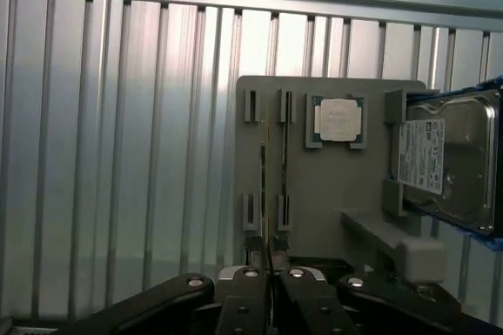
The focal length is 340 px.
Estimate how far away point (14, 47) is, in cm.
35.7
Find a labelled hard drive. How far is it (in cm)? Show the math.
Position in the image: (458, 164)
Edges: (456, 225), (461, 92)
Size in pixels = sqrt((461 - 456)^2 + (225 - 92)^2) = 133 px
Physical size: about 10.0 cm
Distance = focal length * physical size / size in pixels = 340 * 10.0 / 133 = 25.6 cm
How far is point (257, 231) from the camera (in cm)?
35.6
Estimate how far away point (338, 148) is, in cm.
36.3
